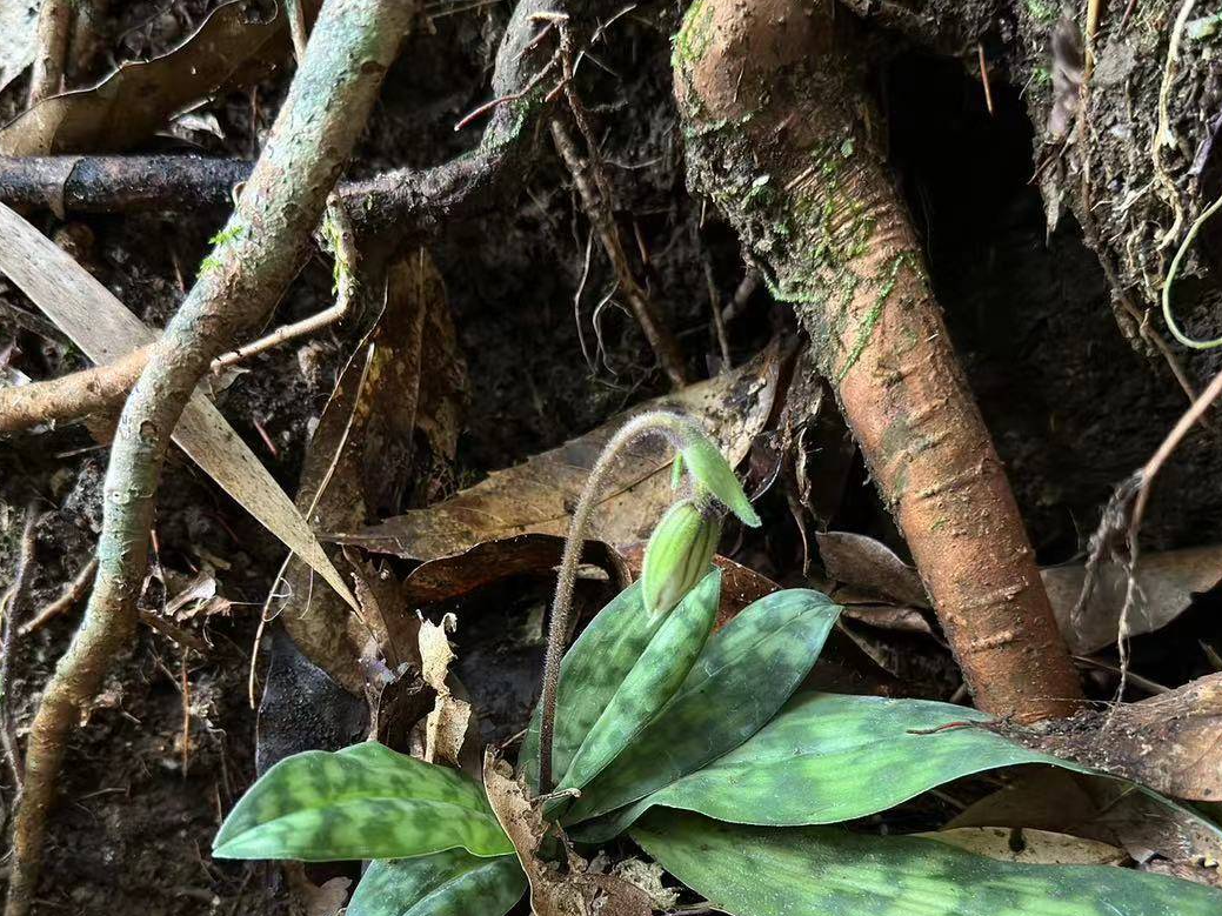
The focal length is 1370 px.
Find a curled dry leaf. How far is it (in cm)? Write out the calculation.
Position in the image: (567, 472)
Endpoints: (342, 540), (772, 399)
Size in pixels = √((772 − 342)² + (540 − 399)²) = 453 px
Real size ≈ 9.2 cm
Distance = focal length × real size ÷ size in pixels = 1370 × 9.2 ÷ 453 = 27.8 cm
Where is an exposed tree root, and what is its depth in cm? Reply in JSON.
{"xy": [867, 311], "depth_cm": 23.9}
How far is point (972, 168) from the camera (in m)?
0.27
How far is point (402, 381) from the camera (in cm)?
28.5
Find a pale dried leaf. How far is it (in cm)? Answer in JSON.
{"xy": [113, 341], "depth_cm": 26.7}
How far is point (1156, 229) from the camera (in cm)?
22.4
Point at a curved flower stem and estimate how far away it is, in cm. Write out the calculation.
Position in the image: (575, 552)
Endpoints: (535, 788), (640, 415)
Size in pixels = √((640 − 535)² + (788 − 415)²) = 387 px
Real size ≈ 6.1 cm
Distance = focal length × real size ÷ size in pixels = 1370 × 6.1 ÷ 387 = 21.6 cm
